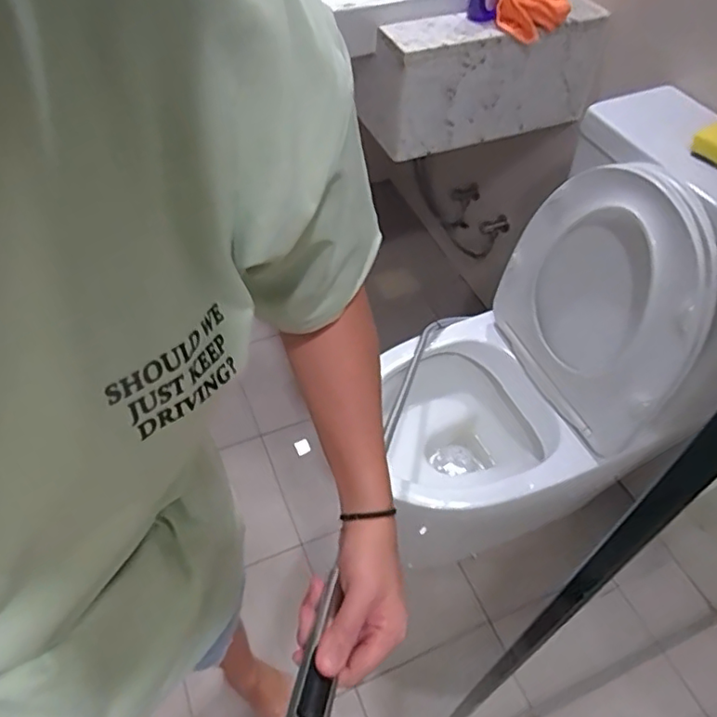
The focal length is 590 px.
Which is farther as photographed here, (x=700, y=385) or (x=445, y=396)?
(x=445, y=396)

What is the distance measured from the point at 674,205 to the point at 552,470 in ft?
1.63

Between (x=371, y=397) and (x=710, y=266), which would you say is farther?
(x=710, y=266)

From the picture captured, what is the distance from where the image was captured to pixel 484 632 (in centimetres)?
122.5

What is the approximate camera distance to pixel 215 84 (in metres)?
0.21

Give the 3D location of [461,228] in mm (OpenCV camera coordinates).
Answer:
(302, -382, 1751)

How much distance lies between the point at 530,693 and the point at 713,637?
0.41m

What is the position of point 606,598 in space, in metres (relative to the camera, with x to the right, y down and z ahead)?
(0.532, 0.515, 1.300)

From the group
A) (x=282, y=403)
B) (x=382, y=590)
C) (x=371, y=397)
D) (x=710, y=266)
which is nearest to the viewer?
(x=382, y=590)

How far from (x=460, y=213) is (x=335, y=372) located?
1.33 m

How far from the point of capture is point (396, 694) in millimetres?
1144

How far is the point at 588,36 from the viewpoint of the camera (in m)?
1.10

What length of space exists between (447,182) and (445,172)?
2.9cm

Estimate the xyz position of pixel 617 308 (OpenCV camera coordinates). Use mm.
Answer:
(396, -77, 918)

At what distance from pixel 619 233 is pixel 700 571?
33.52 inches

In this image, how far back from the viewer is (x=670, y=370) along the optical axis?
0.84m

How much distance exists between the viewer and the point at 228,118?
22.4cm

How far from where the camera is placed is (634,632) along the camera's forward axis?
127.7 cm

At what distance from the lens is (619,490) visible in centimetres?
143.7

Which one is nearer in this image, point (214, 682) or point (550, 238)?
point (550, 238)

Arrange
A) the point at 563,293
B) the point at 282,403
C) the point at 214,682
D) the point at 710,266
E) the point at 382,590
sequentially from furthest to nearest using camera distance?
the point at 282,403
the point at 214,682
the point at 563,293
the point at 710,266
the point at 382,590

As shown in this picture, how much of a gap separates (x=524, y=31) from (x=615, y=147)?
275mm

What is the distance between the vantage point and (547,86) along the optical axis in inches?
43.36
